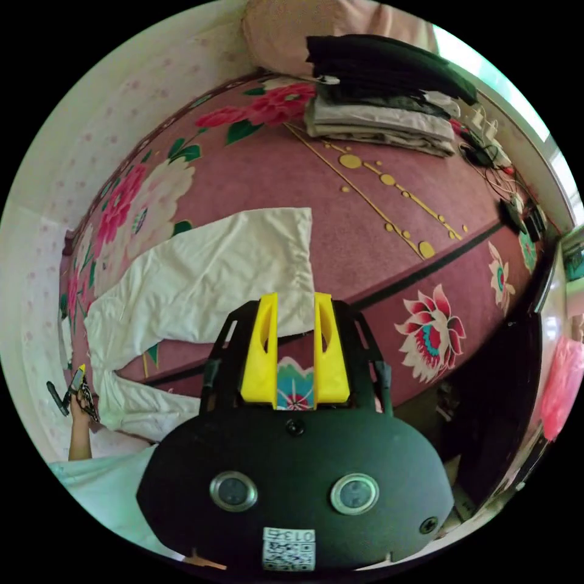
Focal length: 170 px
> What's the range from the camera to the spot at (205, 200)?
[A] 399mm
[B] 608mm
A
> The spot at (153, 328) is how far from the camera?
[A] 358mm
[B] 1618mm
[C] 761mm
A
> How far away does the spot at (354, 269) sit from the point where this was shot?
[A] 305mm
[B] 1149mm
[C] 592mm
A
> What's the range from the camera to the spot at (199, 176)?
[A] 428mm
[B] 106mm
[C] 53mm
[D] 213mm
A
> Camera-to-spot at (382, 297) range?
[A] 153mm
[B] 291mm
B
